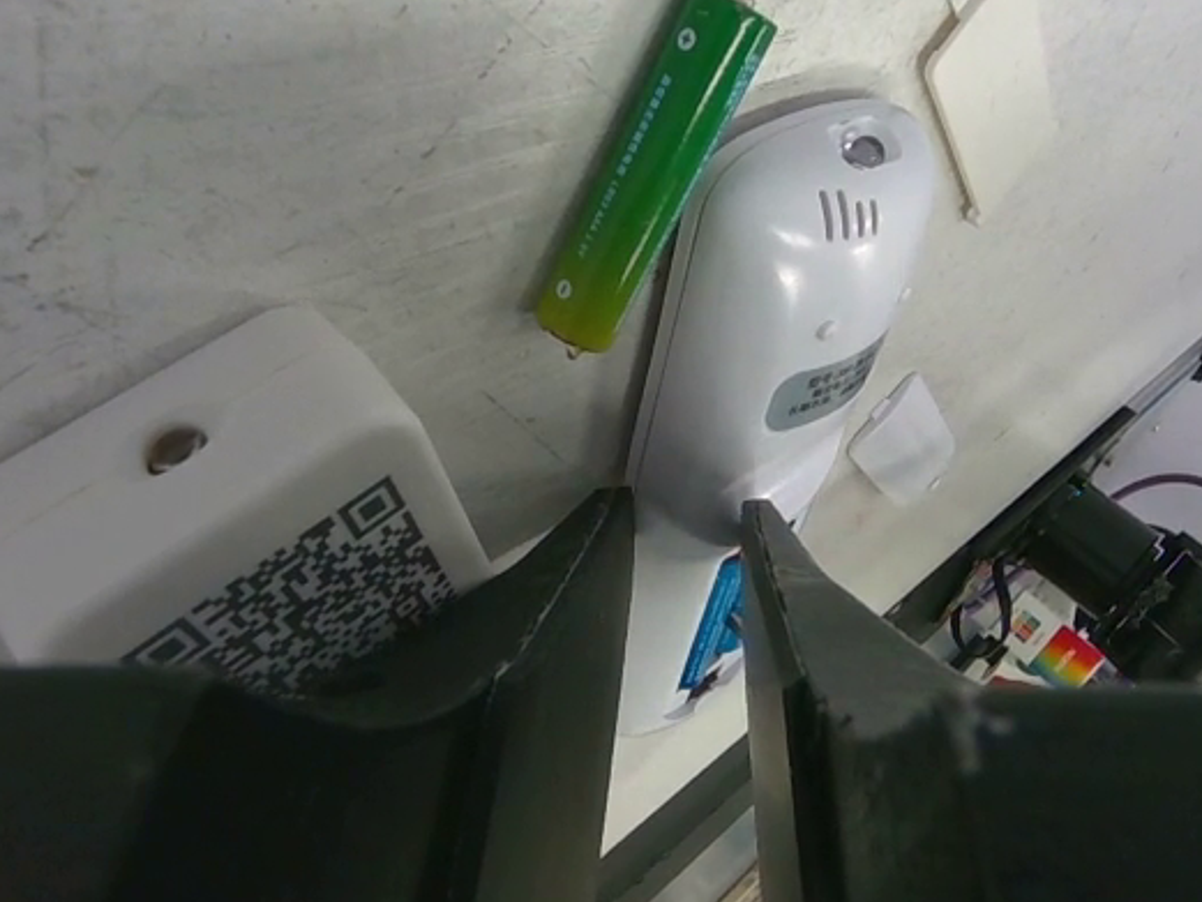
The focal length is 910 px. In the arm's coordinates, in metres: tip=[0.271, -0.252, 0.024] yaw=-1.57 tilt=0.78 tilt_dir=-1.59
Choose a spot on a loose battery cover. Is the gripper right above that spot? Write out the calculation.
Loose battery cover: pixel (995, 77)
Spot straight below the gripper: (682, 513)
Offset right in the image ≈ 0.082 m
Offset up in the image ≈ 0.042 m
Image right, in the arm's axes = (cos(yaw), sin(yaw)) = (cos(-1.57), sin(-1.57)) = (0.001, -1.000)
Image up, in the arm's axes = (-sin(yaw), cos(yaw)) = (1.000, 0.001)
Move = offset right × image right + offset up × image up = 0.082 × (0.001, -1.000) + 0.042 × (1.000, 0.001) = (0.042, -0.082) m
New position = tip + move = (0.271, -0.252) + (0.042, -0.082) = (0.313, -0.334) m
Length of the move = √(0.042² + (-0.082)²) = 0.092 m
Lined up (within 0.02 m)? 0.092 ≥ 0.02, so no
